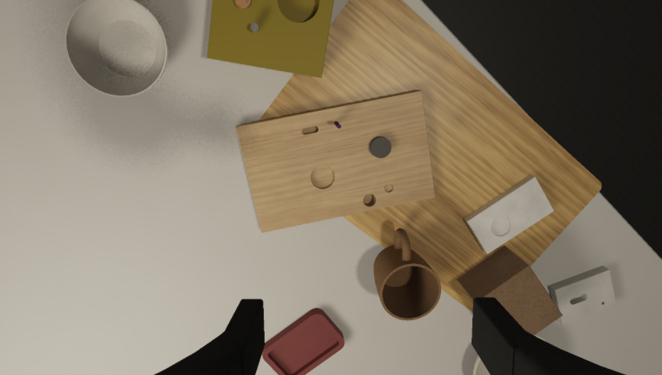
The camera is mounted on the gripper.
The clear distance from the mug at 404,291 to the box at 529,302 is 49 mm.
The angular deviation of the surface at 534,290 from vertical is 90°.
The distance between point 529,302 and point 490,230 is 95 mm.
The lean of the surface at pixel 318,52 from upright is 90°.
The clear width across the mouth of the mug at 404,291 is 65 mm.
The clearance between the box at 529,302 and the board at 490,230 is 9 mm.
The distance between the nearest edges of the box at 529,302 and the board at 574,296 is 19 mm.
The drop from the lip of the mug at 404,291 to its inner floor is 67 mm.
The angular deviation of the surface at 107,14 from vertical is 44°.
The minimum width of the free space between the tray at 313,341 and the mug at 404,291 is 78 mm.
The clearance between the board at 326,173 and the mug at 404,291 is 28 mm.
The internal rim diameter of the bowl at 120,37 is 93 mm.
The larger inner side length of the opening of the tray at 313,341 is 83 mm.
